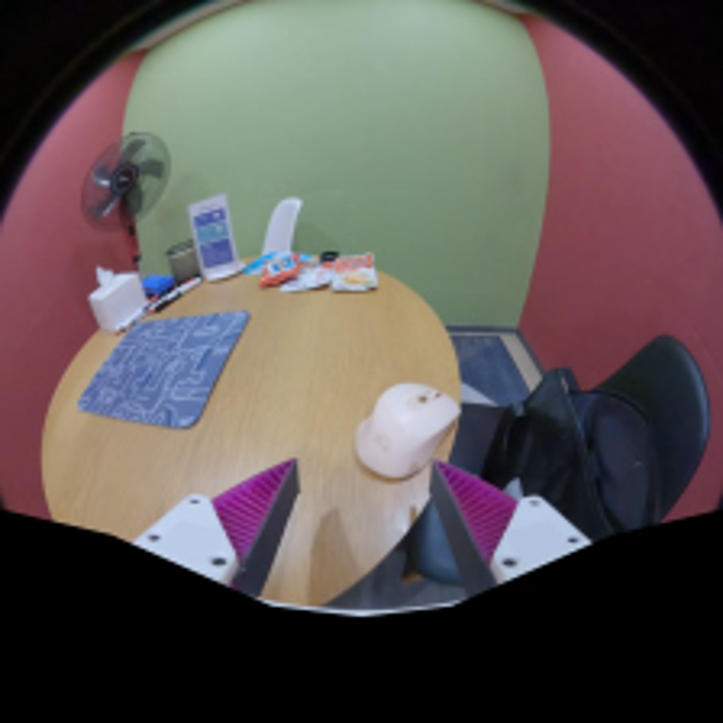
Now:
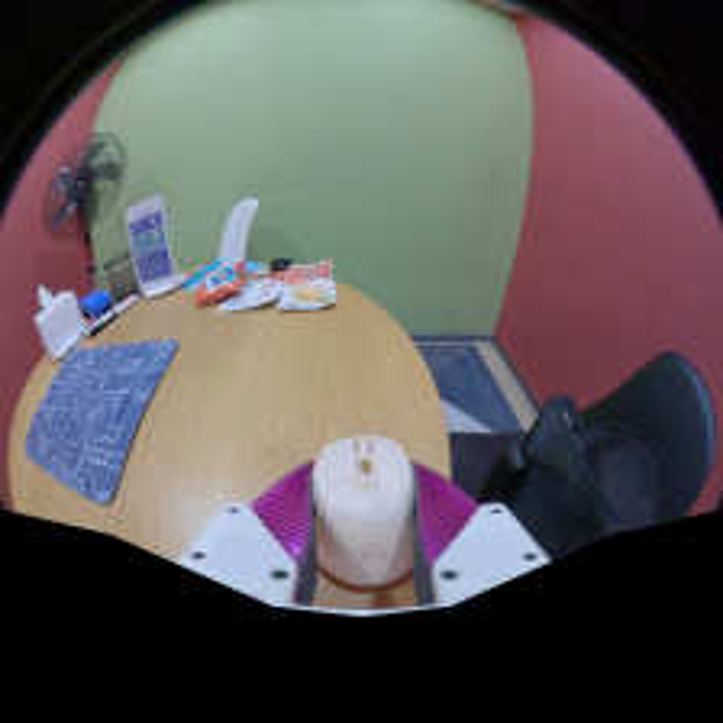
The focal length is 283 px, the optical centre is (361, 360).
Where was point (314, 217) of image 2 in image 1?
[351, 215]
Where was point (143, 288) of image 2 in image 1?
[205, 273]
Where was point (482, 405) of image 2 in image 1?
[505, 392]
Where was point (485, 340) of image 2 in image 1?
[510, 332]
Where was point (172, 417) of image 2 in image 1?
[253, 363]
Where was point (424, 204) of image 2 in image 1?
[452, 204]
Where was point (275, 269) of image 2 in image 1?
[325, 259]
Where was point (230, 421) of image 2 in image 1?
[302, 363]
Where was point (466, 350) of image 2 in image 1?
[492, 340]
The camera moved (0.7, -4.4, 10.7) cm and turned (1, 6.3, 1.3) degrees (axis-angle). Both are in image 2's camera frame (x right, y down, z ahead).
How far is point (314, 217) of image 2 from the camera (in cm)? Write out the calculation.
Match in image 1: (351, 215)
Lens distortion: too large to triangulate
Depth by eye ≈ 111.2 cm
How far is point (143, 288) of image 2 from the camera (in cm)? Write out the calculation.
Match in image 1: (205, 273)
Lens distortion: too large to triangulate
Depth by eye ≈ 43.5 cm
